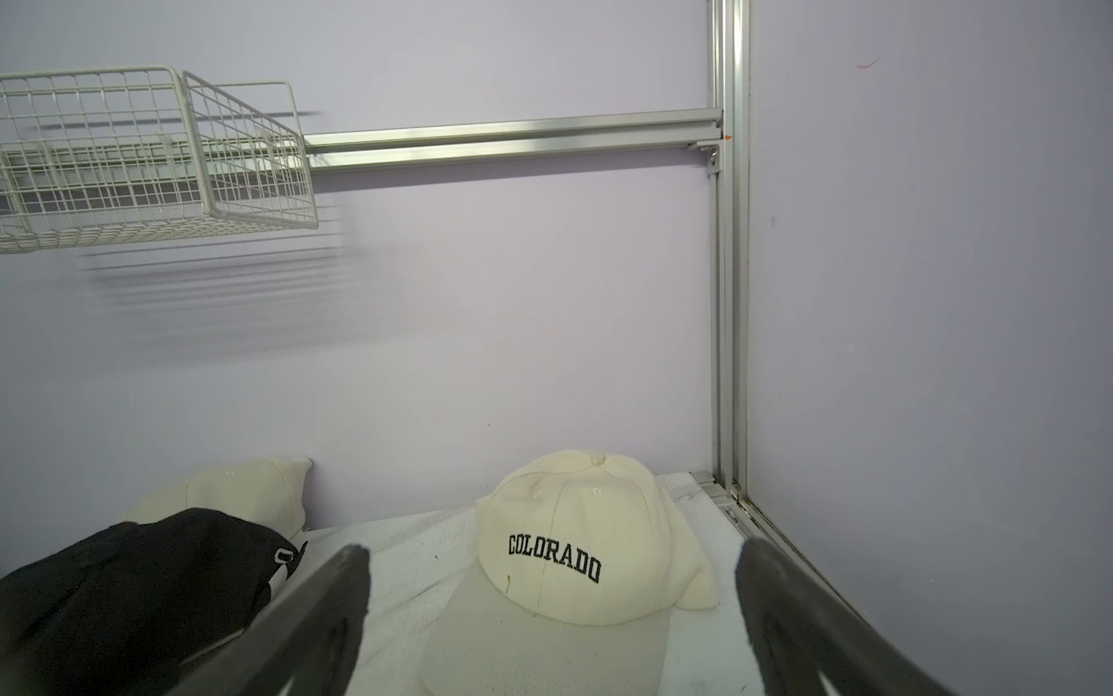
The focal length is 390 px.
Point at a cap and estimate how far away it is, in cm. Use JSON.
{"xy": [589, 552], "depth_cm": 31.0}
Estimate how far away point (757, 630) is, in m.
0.087
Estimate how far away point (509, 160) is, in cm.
42.0
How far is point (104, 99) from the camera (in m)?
0.362
